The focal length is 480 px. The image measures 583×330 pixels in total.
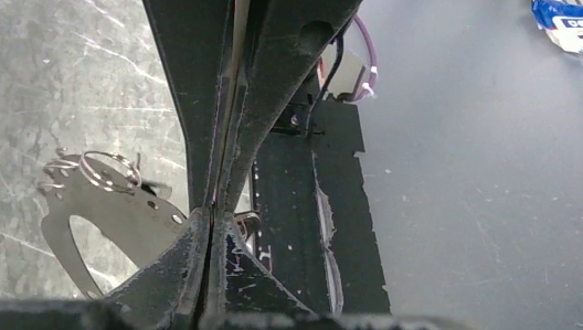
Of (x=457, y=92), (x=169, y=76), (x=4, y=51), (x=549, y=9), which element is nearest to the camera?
(x=169, y=76)

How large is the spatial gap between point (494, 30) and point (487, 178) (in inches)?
11.02

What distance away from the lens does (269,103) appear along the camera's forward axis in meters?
0.12

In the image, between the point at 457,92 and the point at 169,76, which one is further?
the point at 457,92

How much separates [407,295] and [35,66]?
42.8 centimetres

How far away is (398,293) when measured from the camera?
44.3 centimetres

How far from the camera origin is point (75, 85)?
46.5cm

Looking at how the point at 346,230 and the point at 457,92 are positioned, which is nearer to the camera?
the point at 346,230

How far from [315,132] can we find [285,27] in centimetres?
41.7

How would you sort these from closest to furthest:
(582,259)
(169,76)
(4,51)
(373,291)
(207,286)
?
(207,286), (169,76), (373,291), (4,51), (582,259)

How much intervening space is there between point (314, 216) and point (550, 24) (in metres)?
0.54

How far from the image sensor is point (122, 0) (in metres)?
0.55

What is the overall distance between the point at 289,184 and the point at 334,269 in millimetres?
92

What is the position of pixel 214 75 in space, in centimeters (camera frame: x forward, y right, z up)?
(10.9, -1.8, 2.1)

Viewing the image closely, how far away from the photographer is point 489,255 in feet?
1.63

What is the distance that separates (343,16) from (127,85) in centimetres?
43.1

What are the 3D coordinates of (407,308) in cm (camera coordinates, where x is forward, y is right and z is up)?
(43.7, 10.2, -12.7)

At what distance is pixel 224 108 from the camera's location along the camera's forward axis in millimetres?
118

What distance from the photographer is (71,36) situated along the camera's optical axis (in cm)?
49.8

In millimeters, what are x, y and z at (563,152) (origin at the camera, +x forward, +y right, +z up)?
(617, 327, 15)

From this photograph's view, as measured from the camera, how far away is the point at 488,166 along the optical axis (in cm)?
56.7

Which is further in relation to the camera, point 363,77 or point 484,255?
point 363,77

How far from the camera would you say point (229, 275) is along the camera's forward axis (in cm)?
9.1
